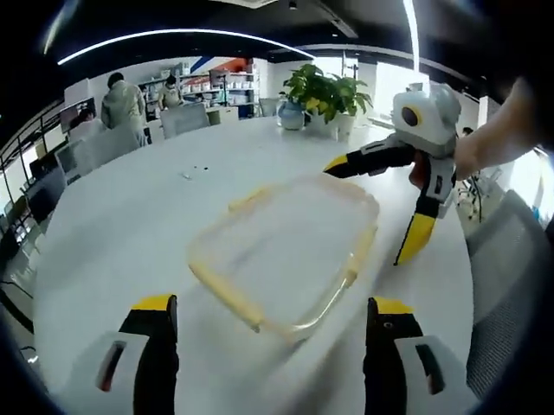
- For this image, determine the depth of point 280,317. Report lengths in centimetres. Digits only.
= 14.9
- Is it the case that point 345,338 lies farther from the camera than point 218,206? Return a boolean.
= false
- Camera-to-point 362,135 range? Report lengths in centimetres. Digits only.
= 87.7
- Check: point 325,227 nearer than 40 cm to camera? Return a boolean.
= true
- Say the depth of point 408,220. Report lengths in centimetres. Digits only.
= 26.9
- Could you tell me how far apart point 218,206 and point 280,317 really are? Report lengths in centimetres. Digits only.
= 20.0
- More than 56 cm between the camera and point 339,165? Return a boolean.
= false
